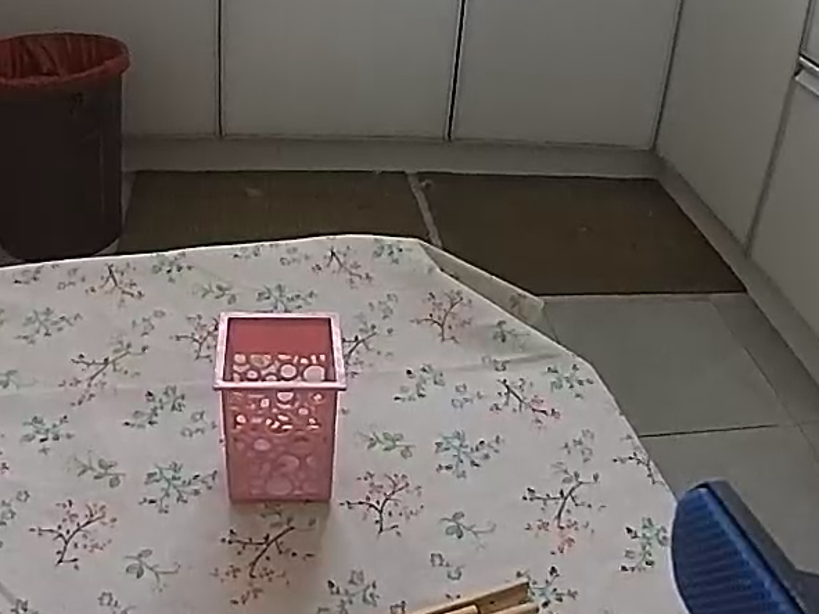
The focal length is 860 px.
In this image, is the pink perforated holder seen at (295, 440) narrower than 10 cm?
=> Yes.
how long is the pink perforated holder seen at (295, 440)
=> 12.0 cm.
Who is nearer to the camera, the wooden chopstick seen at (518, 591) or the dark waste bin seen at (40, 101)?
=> The wooden chopstick.
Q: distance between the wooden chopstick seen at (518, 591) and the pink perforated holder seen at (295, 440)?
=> 16.6 cm.
